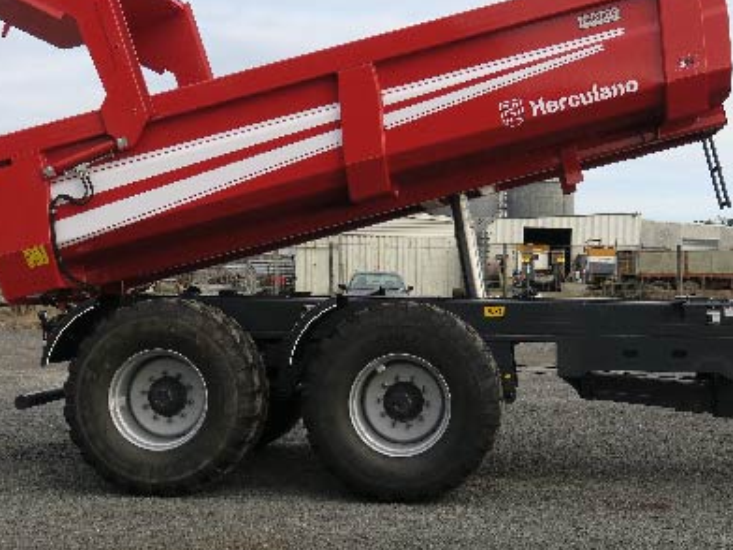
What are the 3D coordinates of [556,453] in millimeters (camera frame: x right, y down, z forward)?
(1397, 1311, 7956)

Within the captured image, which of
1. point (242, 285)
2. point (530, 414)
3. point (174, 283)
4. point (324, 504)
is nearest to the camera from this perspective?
point (324, 504)

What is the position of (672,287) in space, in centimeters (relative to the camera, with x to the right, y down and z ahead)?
(963, 38, 3367)

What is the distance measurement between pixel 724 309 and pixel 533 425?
2.90 m

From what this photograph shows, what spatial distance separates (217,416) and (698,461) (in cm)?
341

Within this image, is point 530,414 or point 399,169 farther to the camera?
point 530,414

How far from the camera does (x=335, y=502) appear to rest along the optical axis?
21.6ft

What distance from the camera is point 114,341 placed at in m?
6.91

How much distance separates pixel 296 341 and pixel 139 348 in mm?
986

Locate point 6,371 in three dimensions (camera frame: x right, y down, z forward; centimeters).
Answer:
(-461, 123, 1407)

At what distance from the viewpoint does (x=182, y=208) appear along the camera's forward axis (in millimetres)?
6898

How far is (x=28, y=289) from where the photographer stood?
7.14 metres

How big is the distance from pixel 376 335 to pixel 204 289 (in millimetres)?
2219

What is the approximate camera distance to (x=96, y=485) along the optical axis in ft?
23.5

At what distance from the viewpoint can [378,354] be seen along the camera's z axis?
654 cm

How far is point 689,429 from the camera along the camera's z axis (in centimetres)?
879

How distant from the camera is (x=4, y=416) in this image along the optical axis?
10049 millimetres

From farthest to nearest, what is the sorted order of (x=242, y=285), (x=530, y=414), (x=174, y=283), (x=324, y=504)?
(x=242, y=285)
(x=530, y=414)
(x=174, y=283)
(x=324, y=504)

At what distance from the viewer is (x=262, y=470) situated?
7.60 m

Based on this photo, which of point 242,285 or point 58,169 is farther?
point 242,285

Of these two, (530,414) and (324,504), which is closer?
(324,504)

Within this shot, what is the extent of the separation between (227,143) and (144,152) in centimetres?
54

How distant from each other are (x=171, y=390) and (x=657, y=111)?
3522 millimetres
